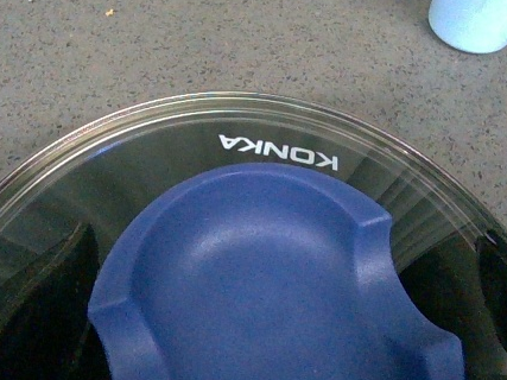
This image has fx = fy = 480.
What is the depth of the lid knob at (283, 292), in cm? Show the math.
True size ~ 5.2 cm
Endpoints: (93, 292), (405, 292)
Size in the image = 405 - 93 = 312 px
Distance from the camera = focal length * true size / size in the image = 480 * 5.2 / 312 = 8.0 cm
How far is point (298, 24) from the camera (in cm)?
32.1
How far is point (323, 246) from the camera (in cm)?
8.5
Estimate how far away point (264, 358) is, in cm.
7.6
